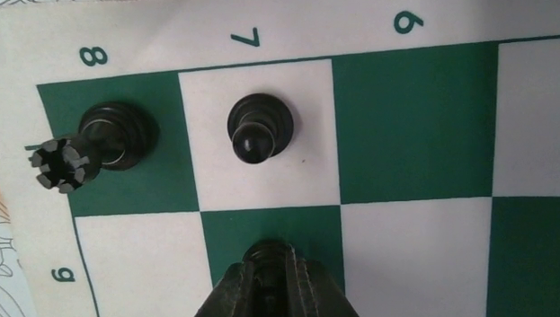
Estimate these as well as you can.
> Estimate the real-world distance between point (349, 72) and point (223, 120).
roughly 3.2 centimeters
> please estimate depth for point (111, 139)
Around 8.6 centimeters.
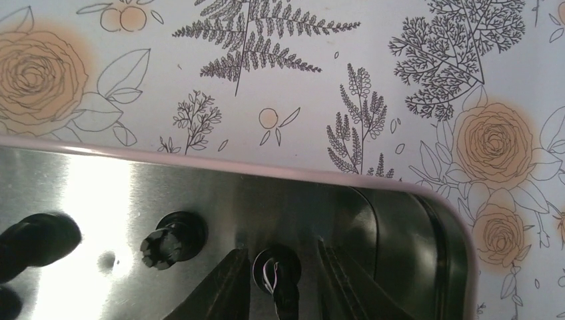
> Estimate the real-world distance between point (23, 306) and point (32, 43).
roughly 9.6 centimeters
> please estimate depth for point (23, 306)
Around 9.9 centimeters.
